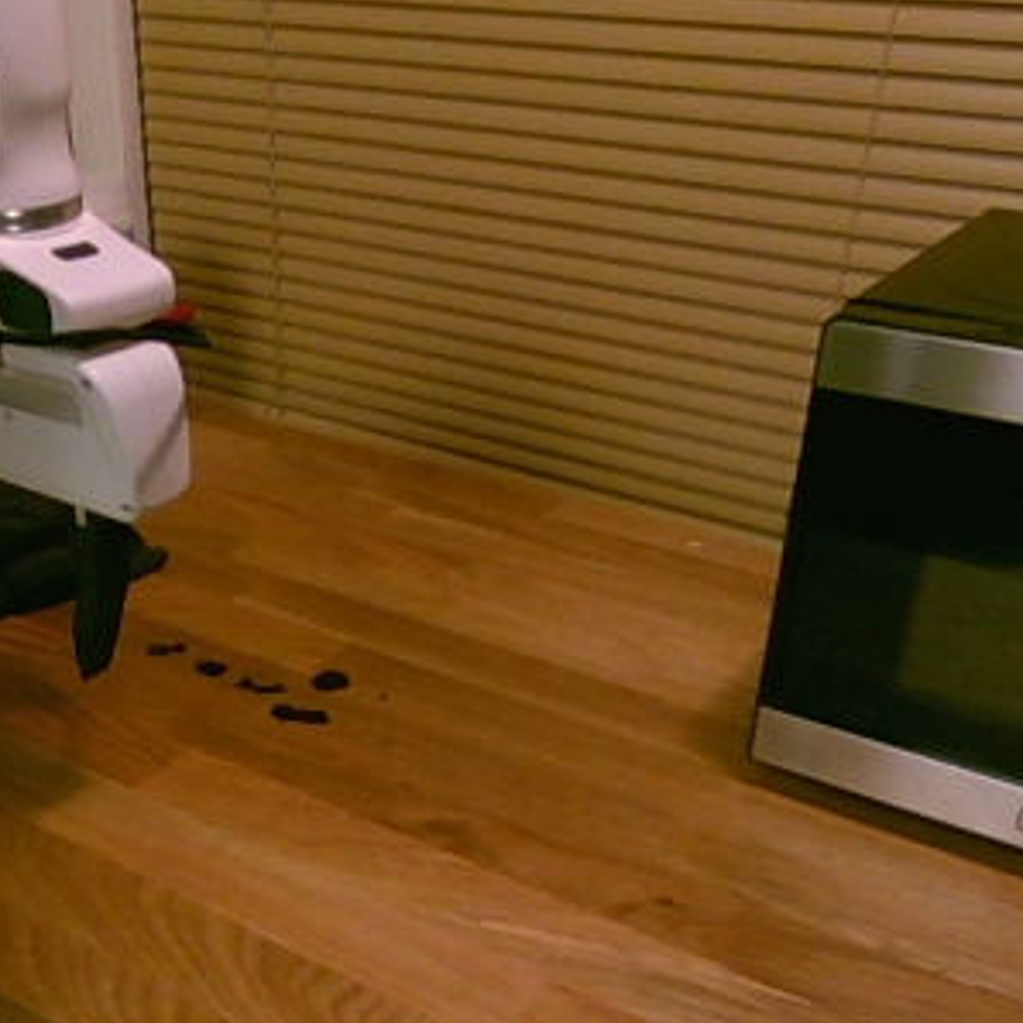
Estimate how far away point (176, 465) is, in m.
0.589
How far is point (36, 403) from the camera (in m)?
0.596
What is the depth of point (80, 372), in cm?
55.6
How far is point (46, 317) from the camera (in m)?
0.545
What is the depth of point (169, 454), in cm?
58.5
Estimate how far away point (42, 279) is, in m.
0.544
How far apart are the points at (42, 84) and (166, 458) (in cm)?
15.4
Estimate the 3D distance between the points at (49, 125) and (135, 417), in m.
0.123
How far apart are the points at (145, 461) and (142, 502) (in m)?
0.018
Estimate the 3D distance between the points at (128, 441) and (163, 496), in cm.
3.2
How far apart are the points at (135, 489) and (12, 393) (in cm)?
8.1
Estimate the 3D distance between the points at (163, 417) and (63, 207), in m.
0.096
